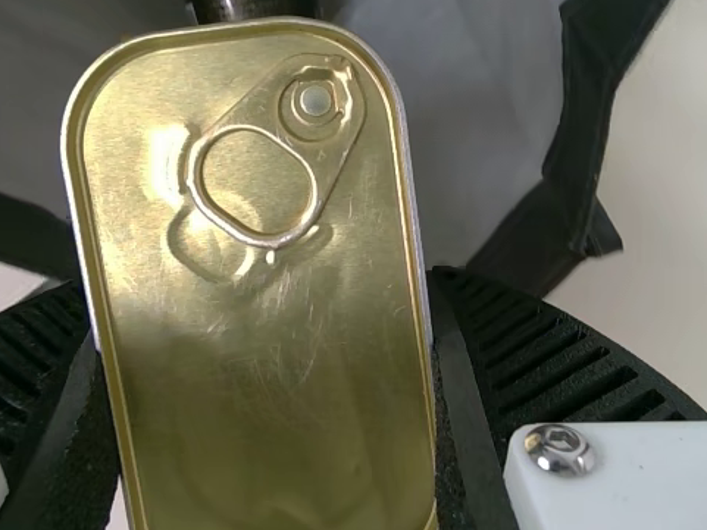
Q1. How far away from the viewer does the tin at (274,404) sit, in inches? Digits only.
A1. 3.7

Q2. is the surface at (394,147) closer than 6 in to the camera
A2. yes

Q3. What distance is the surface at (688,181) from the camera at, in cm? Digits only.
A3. 30.1

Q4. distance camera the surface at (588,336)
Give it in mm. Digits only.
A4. 91

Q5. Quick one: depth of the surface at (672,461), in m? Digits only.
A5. 0.063

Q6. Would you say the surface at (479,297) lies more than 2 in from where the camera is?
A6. yes

